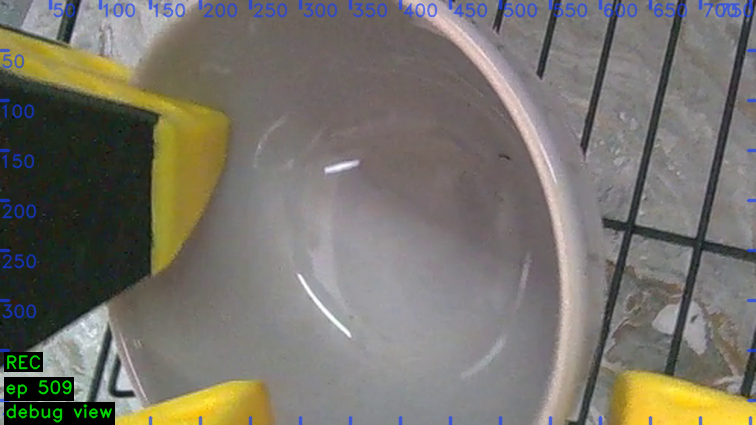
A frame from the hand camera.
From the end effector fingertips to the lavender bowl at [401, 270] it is 6.5 cm.
